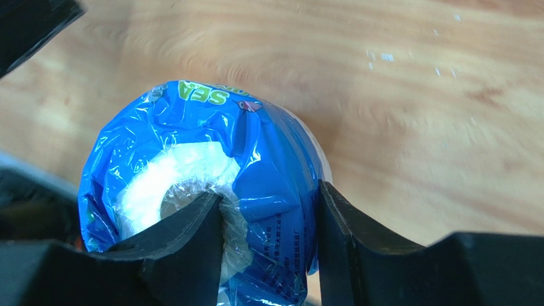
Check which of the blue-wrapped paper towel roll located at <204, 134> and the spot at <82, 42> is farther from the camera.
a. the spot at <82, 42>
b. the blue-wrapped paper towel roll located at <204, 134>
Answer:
a. the spot at <82, 42>
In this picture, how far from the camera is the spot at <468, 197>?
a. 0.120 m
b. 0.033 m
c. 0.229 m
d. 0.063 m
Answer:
c. 0.229 m
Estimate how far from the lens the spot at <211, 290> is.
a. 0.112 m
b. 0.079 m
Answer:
a. 0.112 m
